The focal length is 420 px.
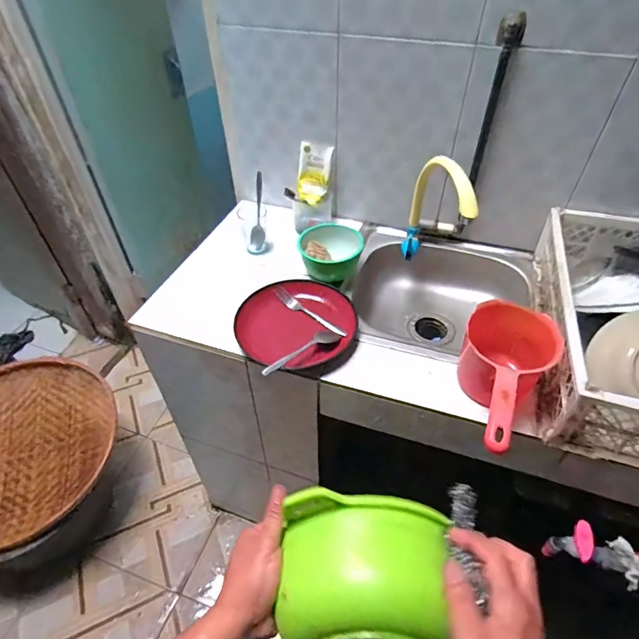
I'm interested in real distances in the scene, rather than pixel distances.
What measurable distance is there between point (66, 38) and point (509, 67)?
1227 millimetres

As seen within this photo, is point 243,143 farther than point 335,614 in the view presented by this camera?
Yes

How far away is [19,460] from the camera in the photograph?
49.56 inches

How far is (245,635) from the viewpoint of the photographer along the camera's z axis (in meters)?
0.388

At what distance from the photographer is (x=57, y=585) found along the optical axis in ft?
4.149

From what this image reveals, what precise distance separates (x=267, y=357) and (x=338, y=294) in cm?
18.4

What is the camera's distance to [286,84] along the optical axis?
88.5 centimetres

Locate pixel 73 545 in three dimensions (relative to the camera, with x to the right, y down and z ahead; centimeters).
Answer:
(-77.9, 71.5, 133.4)

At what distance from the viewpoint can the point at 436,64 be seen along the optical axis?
0.773 metres

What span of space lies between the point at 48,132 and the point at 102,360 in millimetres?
975

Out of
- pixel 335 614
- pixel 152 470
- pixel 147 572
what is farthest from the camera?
pixel 152 470

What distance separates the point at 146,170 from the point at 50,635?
5.075ft

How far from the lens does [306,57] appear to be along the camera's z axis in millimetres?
836

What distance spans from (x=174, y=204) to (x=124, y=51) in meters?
0.556

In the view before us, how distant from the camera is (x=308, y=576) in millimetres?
378

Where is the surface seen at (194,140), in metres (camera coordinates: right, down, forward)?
(-0.545, -0.780, 1.838)

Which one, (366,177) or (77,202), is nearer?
(366,177)

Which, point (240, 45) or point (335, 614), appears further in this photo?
point (240, 45)

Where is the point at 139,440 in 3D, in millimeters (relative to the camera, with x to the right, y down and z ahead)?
(-659, 443, 1548)

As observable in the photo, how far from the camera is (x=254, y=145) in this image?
0.991m

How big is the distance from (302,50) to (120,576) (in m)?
1.509

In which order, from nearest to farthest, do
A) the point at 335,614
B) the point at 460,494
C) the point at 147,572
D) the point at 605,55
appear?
1. the point at 335,614
2. the point at 460,494
3. the point at 605,55
4. the point at 147,572

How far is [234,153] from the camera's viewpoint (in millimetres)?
1035
